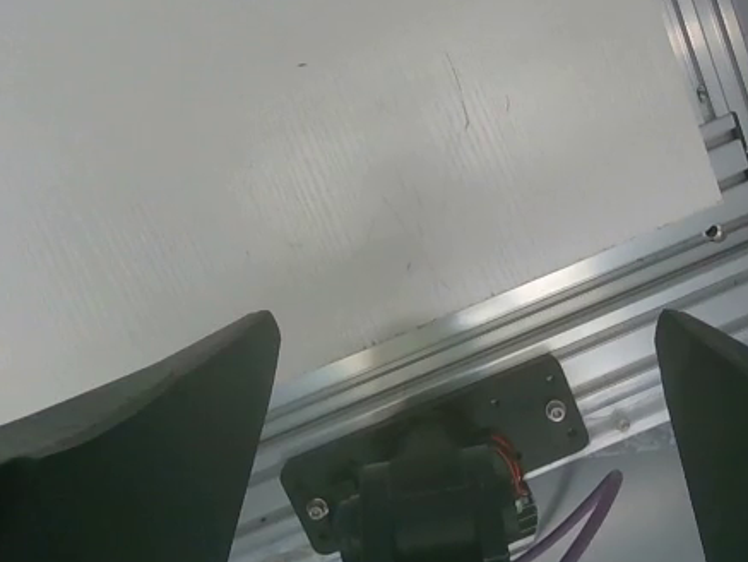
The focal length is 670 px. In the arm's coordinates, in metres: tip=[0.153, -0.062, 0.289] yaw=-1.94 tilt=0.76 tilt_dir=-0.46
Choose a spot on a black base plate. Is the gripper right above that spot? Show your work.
Black base plate: pixel (504, 406)
Spot straight below the gripper: (430, 211)
Gap right in the image ≈ 0.048 m
Gap up in the image ≈ -0.132 m
Image right, in the arm's axes = (cos(yaw), sin(yaw)) = (cos(-1.94), sin(-1.94)) = (-0.361, -0.933)
Image up, in the arm's axes = (-sin(yaw), cos(yaw)) = (0.933, -0.361)
Move = gap right × image right + gap up × image up = 0.048 × (-0.361, -0.933) + (-0.132) × (0.933, -0.361) = (-0.140, 0.003) m
Target = tip + move = (0.153, -0.062) + (-0.140, 0.003) = (0.013, -0.059) m
Distance to move = √((-0.140)² + 0.003²) = 0.140 m
Lined up (within 0.02 m)? 0.140 ≥ 0.02, so no
